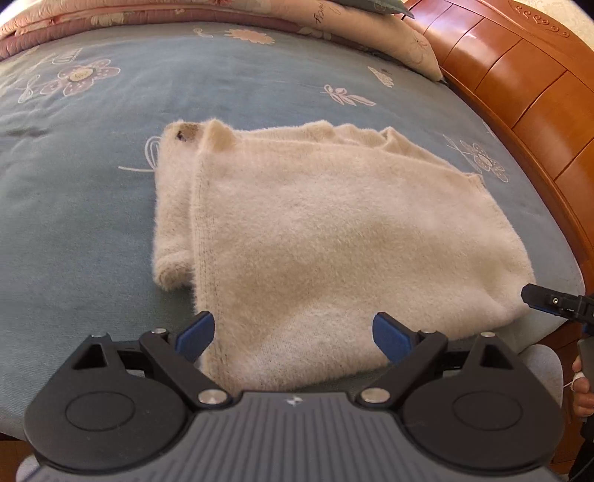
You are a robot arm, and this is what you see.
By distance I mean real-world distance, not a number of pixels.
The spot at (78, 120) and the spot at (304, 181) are 32.6 cm apart.
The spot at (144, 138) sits 27.0 cm from the camera.
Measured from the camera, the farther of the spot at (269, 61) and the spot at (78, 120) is the spot at (269, 61).
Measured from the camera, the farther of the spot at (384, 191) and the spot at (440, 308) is the spot at (384, 191).
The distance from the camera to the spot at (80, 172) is 22.1 cm.
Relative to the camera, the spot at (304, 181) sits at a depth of 23.0 cm.
